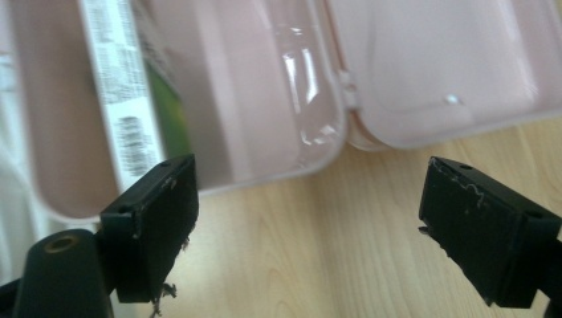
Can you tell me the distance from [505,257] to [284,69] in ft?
0.794

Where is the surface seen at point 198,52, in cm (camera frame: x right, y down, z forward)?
(-7.8, -10.1, 27.3)

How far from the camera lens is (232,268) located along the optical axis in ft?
0.853

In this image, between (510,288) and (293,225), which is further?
(293,225)

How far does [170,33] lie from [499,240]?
29.3cm

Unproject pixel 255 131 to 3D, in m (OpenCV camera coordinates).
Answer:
(-0.024, -0.025, 0.270)

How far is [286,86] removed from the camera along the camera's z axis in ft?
0.903

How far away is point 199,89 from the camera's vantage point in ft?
0.885

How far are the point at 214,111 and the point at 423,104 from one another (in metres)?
0.177

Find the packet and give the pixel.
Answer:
[122,100]

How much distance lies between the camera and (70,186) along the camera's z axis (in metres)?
0.152

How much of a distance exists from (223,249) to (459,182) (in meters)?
0.221

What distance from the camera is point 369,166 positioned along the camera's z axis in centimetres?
27.4

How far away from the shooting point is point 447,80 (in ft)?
0.728

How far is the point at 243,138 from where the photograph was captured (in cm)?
26.9

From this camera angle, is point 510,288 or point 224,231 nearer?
point 510,288

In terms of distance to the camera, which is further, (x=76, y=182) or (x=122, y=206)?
(x=76, y=182)

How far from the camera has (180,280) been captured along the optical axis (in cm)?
25.7
